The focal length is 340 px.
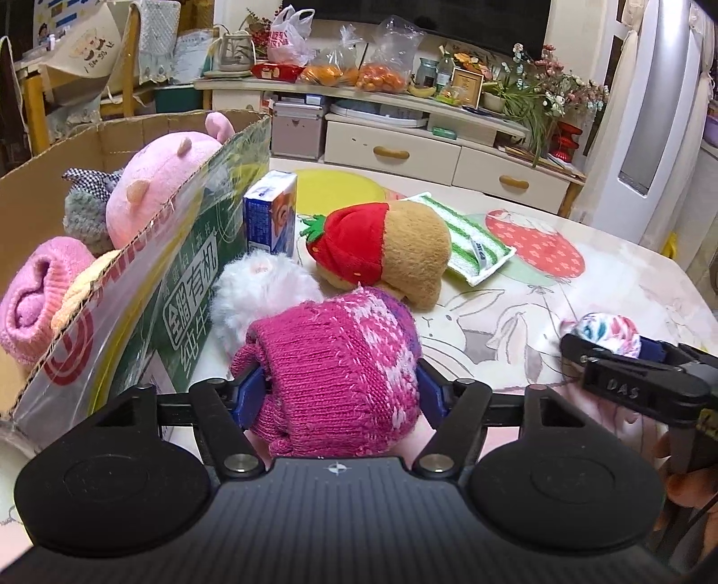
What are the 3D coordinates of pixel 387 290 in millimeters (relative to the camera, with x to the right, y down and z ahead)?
(33, 1, 237)

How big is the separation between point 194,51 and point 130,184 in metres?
1.584

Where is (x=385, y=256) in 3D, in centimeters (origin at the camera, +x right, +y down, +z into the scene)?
(3.0, -2.1, 22.3)

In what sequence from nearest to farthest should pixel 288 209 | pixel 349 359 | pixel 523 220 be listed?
1. pixel 349 359
2. pixel 288 209
3. pixel 523 220

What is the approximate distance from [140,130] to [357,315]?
26.9cm

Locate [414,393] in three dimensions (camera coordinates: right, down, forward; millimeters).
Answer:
(28, 40, 122)

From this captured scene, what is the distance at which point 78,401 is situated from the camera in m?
0.069

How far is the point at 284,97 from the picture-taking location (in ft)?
3.697

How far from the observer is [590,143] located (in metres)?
1.069

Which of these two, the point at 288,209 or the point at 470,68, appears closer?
the point at 288,209

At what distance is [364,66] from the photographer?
1.036 meters

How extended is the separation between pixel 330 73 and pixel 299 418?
3.935 feet

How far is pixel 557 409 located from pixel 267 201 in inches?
7.50

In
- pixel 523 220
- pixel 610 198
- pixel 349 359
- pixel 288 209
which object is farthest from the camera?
pixel 610 198

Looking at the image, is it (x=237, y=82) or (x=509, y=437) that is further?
(x=237, y=82)

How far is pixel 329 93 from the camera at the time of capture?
1077 mm

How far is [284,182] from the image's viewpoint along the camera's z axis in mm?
232

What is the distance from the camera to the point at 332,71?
1.007 metres

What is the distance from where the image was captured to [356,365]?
0.380 ft

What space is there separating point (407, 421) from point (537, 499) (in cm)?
7.7

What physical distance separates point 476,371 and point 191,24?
1.862 m

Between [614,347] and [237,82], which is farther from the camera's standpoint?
[237,82]

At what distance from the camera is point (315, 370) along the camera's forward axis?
0.114 metres
